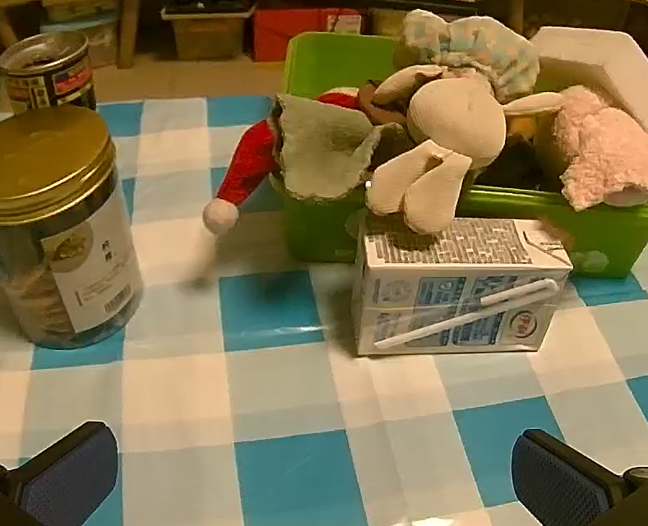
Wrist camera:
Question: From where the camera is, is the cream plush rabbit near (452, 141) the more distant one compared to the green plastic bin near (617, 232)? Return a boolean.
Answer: false

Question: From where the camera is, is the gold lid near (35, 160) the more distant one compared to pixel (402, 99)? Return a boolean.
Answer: false

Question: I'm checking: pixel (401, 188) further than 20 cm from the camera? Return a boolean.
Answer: true

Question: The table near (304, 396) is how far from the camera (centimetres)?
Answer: 30.5 cm

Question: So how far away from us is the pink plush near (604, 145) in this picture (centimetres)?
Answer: 29.1 cm

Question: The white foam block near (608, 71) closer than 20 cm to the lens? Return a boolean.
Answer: false

